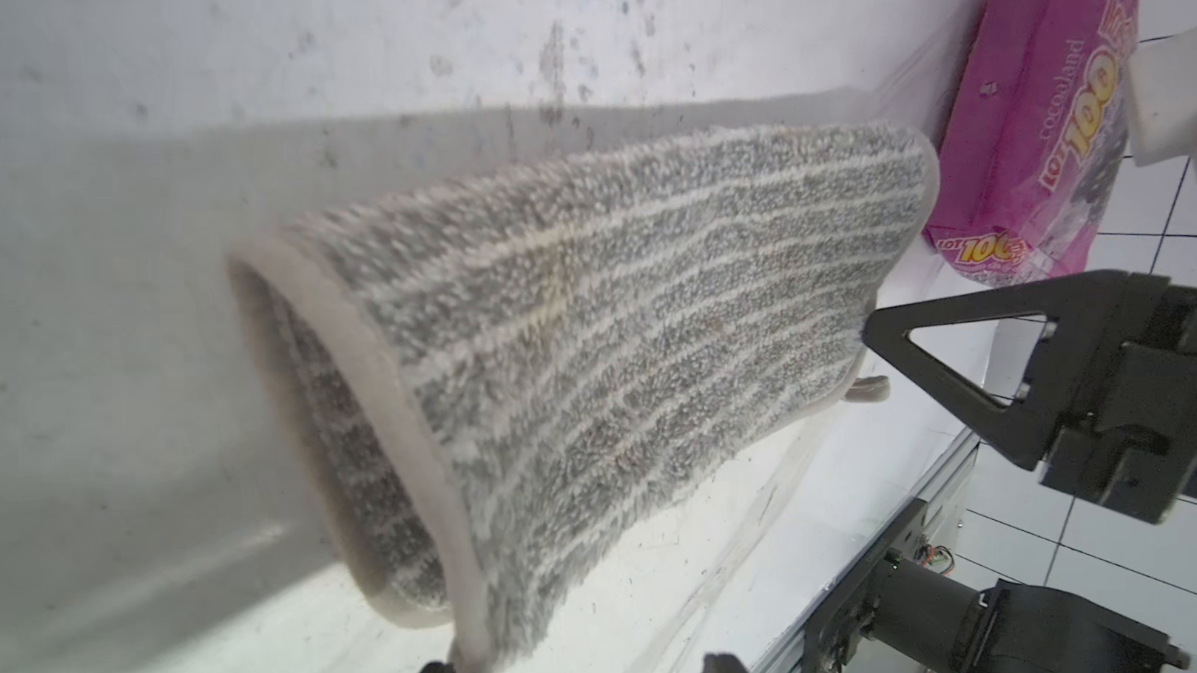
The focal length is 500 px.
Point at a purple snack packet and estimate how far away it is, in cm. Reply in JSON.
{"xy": [1026, 142], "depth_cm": 24.4}
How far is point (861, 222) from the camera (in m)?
0.180
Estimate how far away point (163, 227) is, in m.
0.078
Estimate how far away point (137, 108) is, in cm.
7.3
